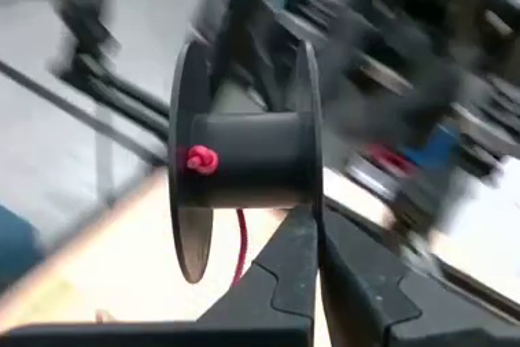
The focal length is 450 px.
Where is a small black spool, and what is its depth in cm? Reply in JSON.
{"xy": [265, 143], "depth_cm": 12.1}
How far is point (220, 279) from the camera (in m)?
0.557
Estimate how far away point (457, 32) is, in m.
0.267
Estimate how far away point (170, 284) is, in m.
0.521
